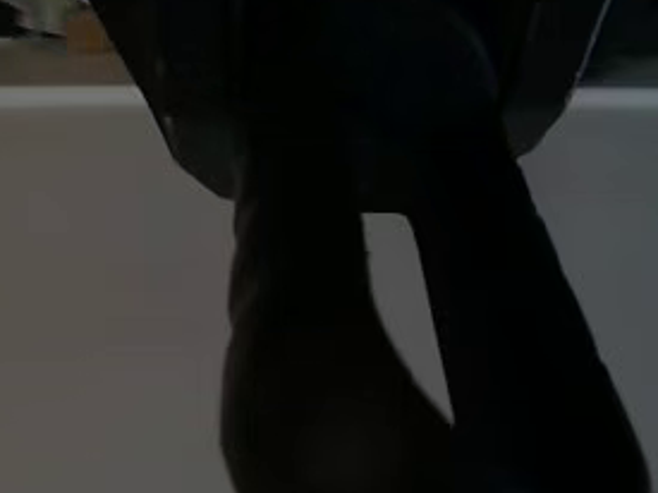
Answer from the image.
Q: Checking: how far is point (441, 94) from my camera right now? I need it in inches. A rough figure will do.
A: Approximately 3 in.
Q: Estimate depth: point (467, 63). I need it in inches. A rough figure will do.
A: Approximately 3 in.
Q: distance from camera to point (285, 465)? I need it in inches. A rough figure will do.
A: Approximately 3 in.
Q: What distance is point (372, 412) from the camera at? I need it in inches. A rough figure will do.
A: Approximately 3 in.
